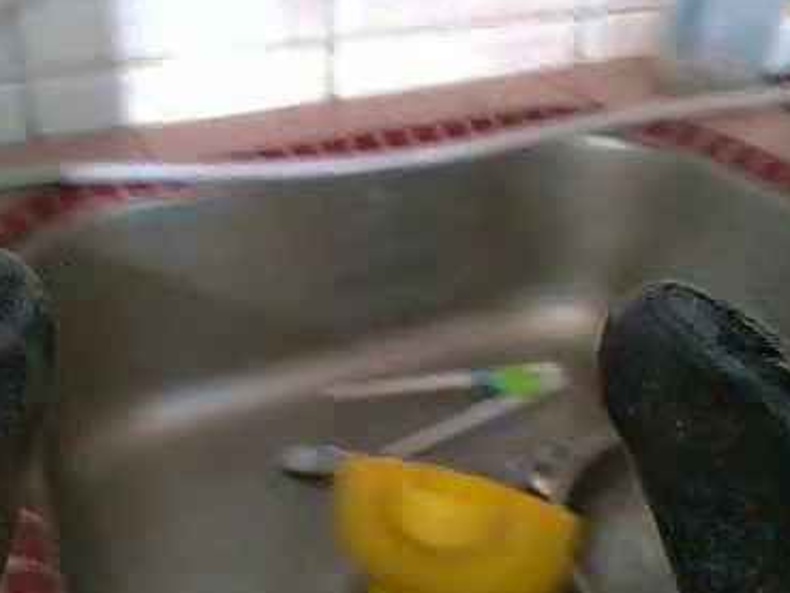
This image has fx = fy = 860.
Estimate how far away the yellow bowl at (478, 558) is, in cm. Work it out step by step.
True size ≈ 10.1 cm
Edge pixels: (334, 517), (563, 583)
Size in the image = √((563 - 334)² + (583 - 517)²) = 238 px
Depth = focal length · true size / size in the image = 860 · 10.1 / 238 = 36.5 cm
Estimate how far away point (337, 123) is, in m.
0.511
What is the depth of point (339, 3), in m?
0.525
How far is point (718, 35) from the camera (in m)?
0.513
